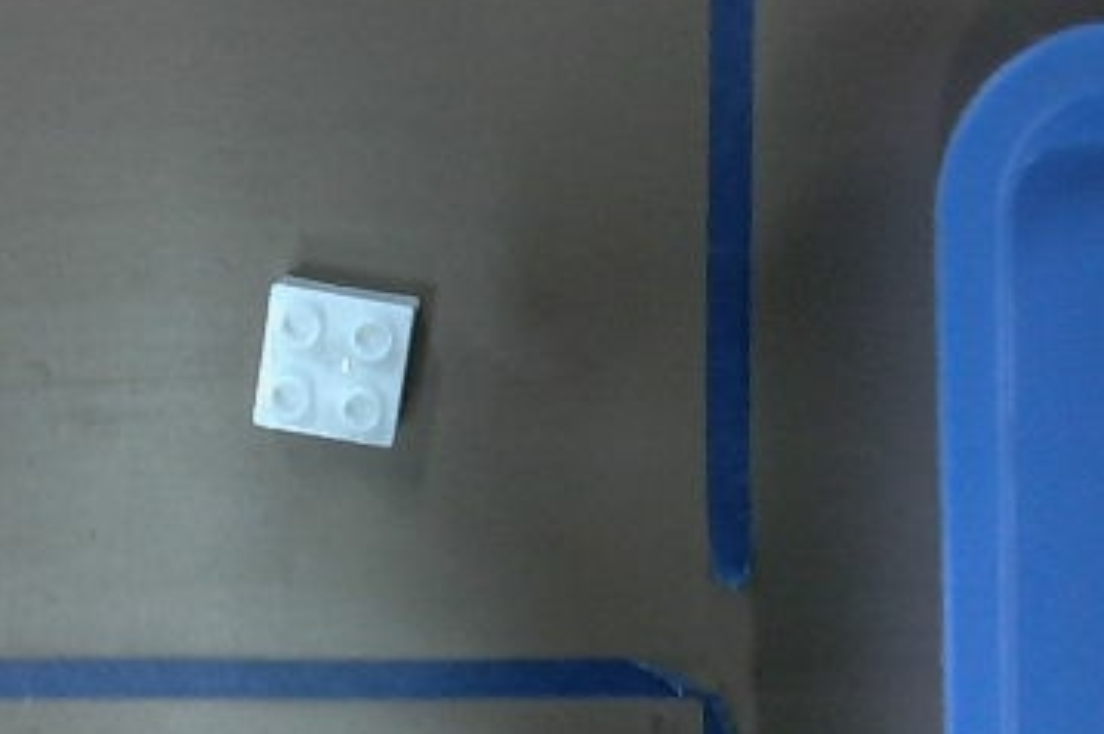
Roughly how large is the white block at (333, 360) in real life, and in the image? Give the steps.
Real size ≈ 3.4 cm
Opposite edges: (321, 437), (345, 288)
Size in the image = √((345 - 321)² + (437 - 288)²) = 151 px
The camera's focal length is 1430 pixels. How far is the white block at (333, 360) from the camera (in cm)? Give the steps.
Distance = focal length × real size / size in the image = 1430 × 3.4 / 151 = 32.2 cm
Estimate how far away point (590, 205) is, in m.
0.330
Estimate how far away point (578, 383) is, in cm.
33.6
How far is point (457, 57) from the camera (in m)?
0.325
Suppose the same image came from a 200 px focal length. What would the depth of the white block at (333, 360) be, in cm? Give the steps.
Distance = focal length × real size / size in the image = 200 × 3.4 / 151 = 4.5 cm
